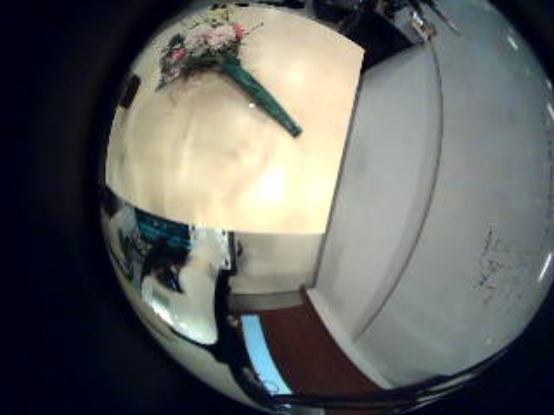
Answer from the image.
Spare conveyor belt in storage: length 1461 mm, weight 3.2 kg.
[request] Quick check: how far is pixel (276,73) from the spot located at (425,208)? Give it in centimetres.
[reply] 78.6 cm
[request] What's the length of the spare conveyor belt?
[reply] The spare conveyor belt is 1461 mm long.
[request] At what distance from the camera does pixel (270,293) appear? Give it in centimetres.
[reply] 110.1 cm
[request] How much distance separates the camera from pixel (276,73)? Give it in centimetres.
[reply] 26.9 cm
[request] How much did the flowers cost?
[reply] Can't tell from a photo
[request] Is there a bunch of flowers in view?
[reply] Yes, near the top left
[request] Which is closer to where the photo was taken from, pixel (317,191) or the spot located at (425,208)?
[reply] Pixel (317,191)
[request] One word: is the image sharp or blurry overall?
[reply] Blurry
